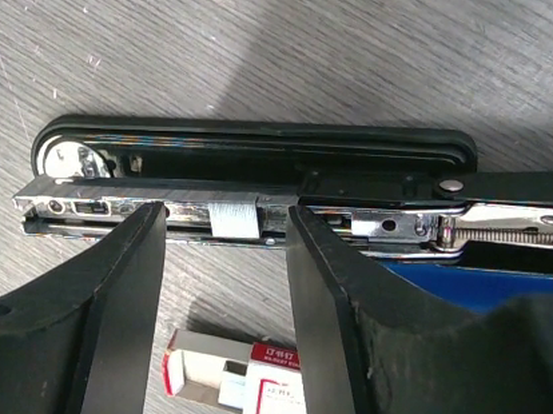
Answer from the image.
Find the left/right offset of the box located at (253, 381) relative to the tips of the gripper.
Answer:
right: 1.0 cm
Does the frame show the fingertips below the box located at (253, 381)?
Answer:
no
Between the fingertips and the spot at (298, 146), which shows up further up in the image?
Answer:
the spot at (298, 146)
